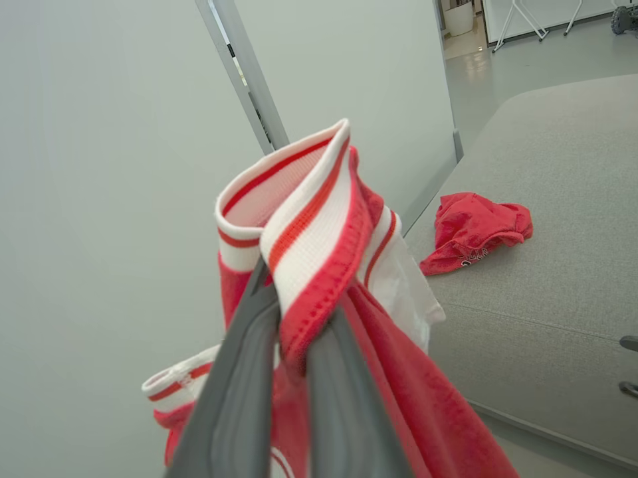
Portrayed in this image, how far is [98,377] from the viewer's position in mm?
497

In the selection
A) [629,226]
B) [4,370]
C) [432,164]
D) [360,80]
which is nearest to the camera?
[4,370]

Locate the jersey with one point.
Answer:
(312, 245)

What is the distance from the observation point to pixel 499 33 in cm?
337.5

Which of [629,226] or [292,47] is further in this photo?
[292,47]

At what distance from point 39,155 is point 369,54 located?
34.09 inches

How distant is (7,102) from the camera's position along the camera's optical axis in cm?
36.0

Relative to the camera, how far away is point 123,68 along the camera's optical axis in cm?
46.4

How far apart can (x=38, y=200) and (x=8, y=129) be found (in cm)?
10.0

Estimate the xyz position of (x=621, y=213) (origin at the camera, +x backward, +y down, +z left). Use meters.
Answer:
(-0.575, -0.043, -0.498)

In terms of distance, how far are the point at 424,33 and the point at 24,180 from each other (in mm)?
1284

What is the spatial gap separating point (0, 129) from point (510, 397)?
34.00 inches

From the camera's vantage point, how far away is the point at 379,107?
1008 millimetres

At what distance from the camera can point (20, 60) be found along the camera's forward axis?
0.363 metres

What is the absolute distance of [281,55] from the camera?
694 millimetres

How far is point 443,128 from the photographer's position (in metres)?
1.386

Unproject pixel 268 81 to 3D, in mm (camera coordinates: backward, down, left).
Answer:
(-679, -341, 109)

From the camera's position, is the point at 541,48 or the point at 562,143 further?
the point at 541,48
